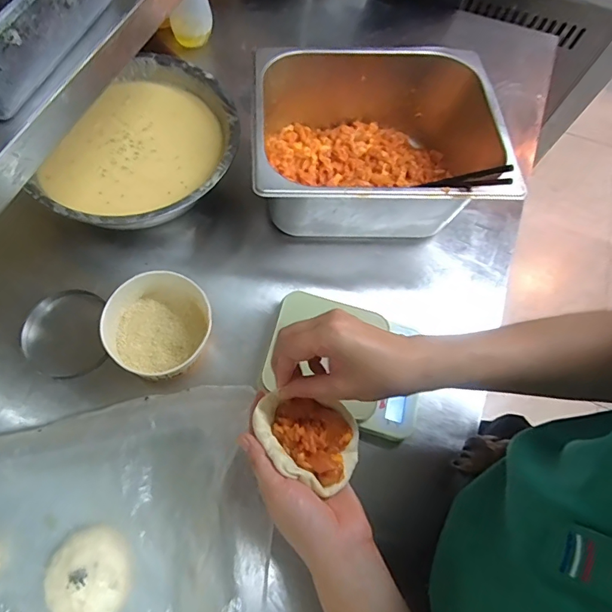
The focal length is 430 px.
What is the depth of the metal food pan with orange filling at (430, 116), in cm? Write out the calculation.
Opposite edges: (252, 142), (512, 144)
Real size ≈ 37.1 cm
Size in the image = sqrt((512 - 252)^2 + (144 - 142)^2) = 260 px
Distance from the camera = focal length * real size / size in the image = 430 * 37.1 / 260 = 61.4 cm
